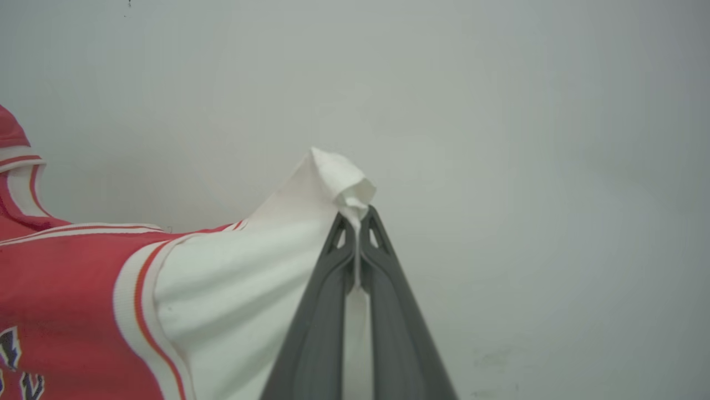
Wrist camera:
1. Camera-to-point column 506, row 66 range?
37.6 cm.
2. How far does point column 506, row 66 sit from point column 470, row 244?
26.4 cm.
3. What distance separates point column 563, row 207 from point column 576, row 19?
26.2 cm.
